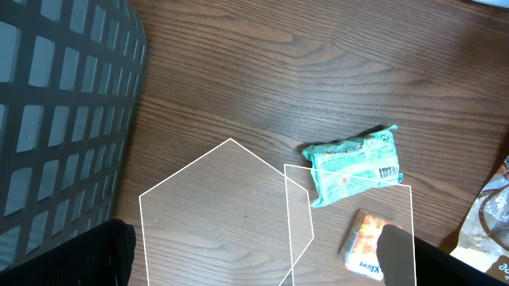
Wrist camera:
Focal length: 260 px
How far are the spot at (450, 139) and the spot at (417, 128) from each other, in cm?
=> It's about 5 centimeters.
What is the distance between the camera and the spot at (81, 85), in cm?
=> The depth is 18 centimeters.
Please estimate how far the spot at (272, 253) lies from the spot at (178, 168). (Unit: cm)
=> Roughly 17 centimeters in a straight line.
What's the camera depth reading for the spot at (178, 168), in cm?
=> It's 33 centimeters away.
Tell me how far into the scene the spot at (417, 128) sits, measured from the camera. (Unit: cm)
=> It's 33 centimeters away.
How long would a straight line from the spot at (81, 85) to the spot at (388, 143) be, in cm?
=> Roughly 31 centimeters.
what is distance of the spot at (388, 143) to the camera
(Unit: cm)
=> Depth: 31 centimeters.
